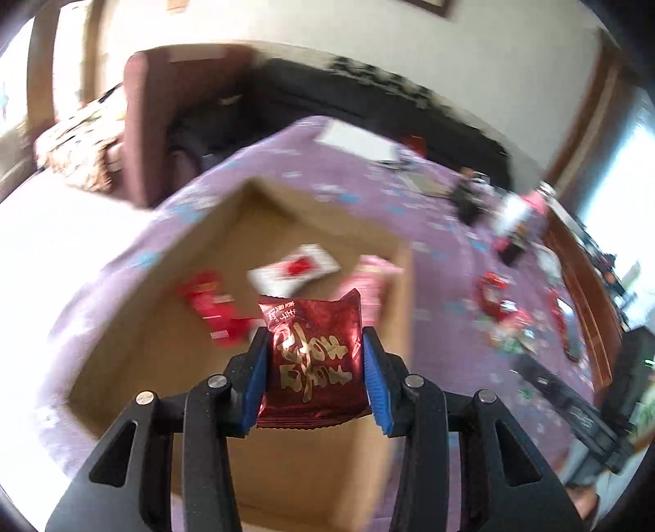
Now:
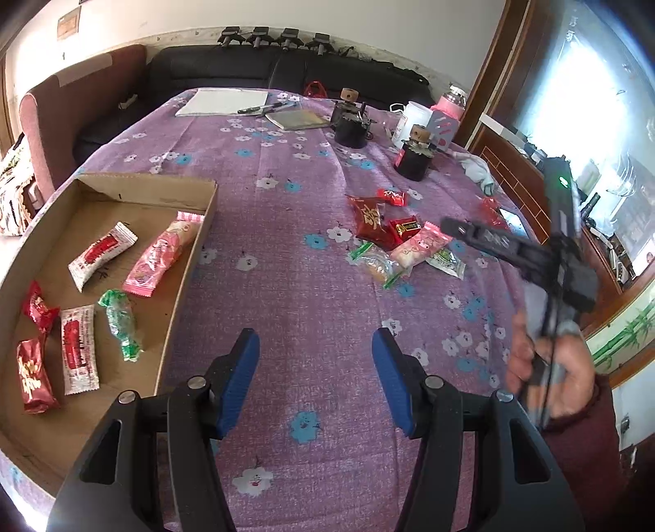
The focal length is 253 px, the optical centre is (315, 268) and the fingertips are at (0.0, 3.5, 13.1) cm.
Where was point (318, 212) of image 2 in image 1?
[454, 282]
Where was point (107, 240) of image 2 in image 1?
[305, 261]
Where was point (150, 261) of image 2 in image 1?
[364, 296]
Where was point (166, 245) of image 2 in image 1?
[377, 286]
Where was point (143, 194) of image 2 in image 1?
[329, 224]
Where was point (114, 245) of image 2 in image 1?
[316, 268]
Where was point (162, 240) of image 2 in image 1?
[371, 280]
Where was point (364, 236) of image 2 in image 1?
[483, 309]
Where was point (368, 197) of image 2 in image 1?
[486, 278]
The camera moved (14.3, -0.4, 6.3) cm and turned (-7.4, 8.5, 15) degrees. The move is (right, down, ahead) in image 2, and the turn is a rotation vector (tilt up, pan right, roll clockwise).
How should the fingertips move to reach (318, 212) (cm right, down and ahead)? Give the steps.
Same point in image 1: (454, 282)
Lens distortion: too large to triangulate
Depth ≈ 28.7 cm
Right of the camera ≈ 0.4 cm
Down from the camera ≈ -6.5 cm
From the fingertips = (right, down, depth) - fingertips = (0.4, -6.5, 28.7) - (0.0, 3.5, 13.1) = (0.4, -10.0, 15.6) cm
Between the fingers? no
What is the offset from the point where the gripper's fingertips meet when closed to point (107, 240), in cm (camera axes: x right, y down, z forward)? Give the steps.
Same point in image 1: (305, 261)
Lens distortion: too large to triangulate
Depth ≈ 17.8 cm
Right of the camera ≈ -19.7 cm
Down from the camera ≈ -2.6 cm
From the fingertips = (right, down, depth) - fingertips = (-19.7, -2.6, 17.8) - (0.0, 3.5, 13.1) = (-19.7, -6.1, 4.7) cm
Between the fingers? no
